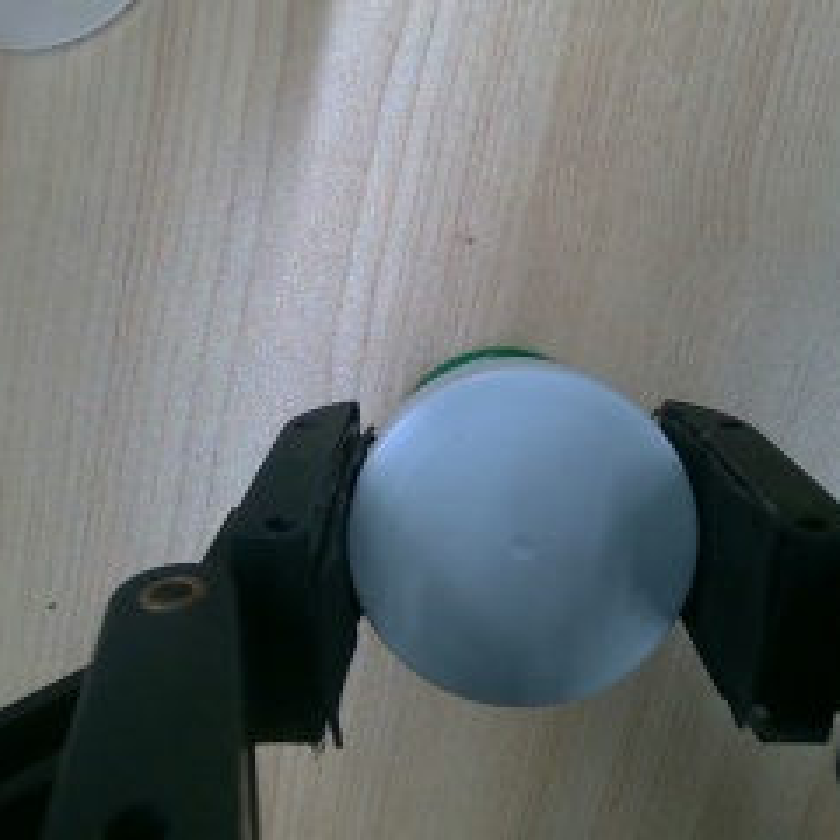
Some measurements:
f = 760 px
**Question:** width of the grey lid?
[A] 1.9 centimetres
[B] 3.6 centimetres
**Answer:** B

